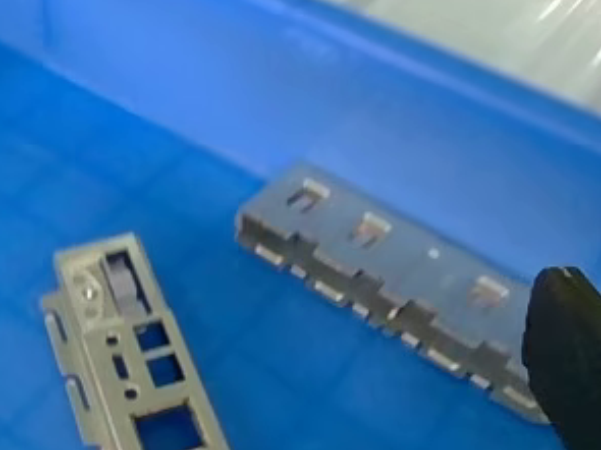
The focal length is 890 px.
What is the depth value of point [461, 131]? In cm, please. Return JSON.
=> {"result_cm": 27.0}
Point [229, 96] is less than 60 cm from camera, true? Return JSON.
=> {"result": true}
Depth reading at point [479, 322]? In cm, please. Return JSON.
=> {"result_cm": 26.8}
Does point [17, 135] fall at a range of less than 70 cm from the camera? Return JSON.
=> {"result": true}
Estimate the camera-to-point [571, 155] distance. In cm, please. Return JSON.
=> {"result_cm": 25.4}
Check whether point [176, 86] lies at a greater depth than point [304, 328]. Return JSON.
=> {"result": true}
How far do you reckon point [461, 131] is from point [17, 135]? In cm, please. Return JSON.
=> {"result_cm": 16.2}
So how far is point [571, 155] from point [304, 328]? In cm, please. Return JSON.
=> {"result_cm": 9.2}
